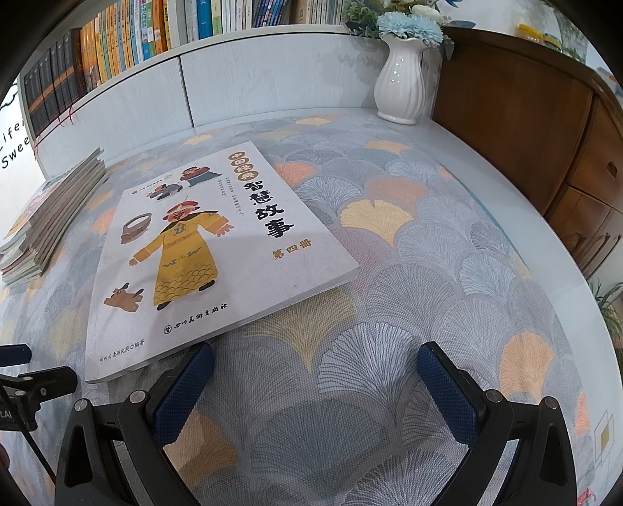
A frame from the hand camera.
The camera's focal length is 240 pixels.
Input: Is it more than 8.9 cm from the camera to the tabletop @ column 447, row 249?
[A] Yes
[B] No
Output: [A]
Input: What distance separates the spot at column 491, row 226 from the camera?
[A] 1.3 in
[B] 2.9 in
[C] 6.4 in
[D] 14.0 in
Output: [C]
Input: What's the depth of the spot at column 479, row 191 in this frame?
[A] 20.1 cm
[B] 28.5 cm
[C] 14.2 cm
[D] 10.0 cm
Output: [A]
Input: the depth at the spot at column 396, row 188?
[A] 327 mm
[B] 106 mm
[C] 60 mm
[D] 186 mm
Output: [D]
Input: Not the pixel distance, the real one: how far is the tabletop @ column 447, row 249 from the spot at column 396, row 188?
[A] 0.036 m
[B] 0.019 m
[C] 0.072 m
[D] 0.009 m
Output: [C]
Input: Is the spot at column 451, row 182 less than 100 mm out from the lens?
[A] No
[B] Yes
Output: [A]
